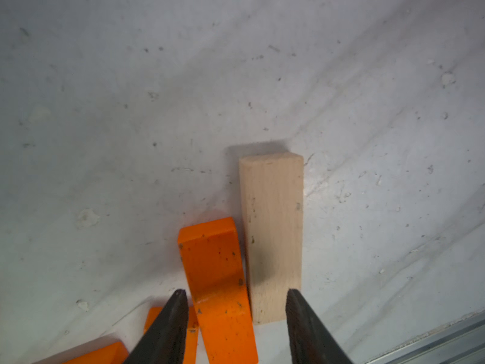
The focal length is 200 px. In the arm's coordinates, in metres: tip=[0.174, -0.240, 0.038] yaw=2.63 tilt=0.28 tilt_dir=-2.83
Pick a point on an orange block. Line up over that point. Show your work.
Orange block: at (214, 267)
Where the gripper would land: (228, 280)
Offset right in the image ~ -0.006 m
Offset up in the image ~ 0.008 m
Image right, in the arm's axes = (cos(yaw), sin(yaw)) = (cos(2.63), sin(2.63)) = (-0.872, 0.490)
Image up, in the arm's axes = (-sin(yaw), cos(yaw)) = (-0.490, -0.872)
Move = offset right * image right + offset up * image up = -0.006 * (-0.872, 0.490) + 0.008 * (-0.490, -0.872) = (0.001, -0.010) m
Goal = tip + move = (0.174, -0.240) + (0.001, -0.010) = (0.175, -0.250) m
Distance to move = sqrt(0.001**2 + (-0.010)**2) = 0.010 m
Already lined up (within 0.02 m)? 0.010 < 0.02, so yes
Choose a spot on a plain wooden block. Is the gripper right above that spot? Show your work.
Plain wooden block: at (272, 227)
Where the gripper would land: (228, 280)
Offset right in the image ~ 0.022 m
Offset up in the image ~ 0.027 m
Image right, in the arm's axes = (cos(yaw), sin(yaw)) = (cos(2.63), sin(2.63)) = (-0.872, 0.490)
Image up, in the arm's axes = (-sin(yaw), cos(yaw)) = (-0.490, -0.872)
Move = offset right * image right + offset up * image up = 0.022 * (-0.872, 0.490) + 0.027 * (-0.490, -0.872) = (-0.032, -0.013) m
Goal = tip + move = (0.174, -0.240) + (-0.032, -0.013) = (0.142, -0.253) m
Distance to move = sqrt((-0.032)**2 + (-0.013)**2) = 0.035 m
Lined up (within 0.02 m)? 0.035 >= 0.02, so no
